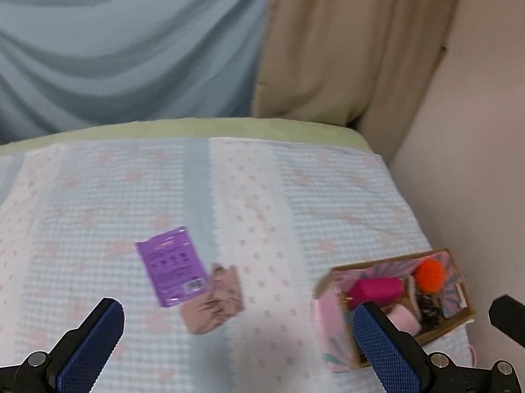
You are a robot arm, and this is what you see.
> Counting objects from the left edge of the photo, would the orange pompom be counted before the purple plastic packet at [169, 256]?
no
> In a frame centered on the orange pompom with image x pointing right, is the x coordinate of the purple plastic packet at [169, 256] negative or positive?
negative
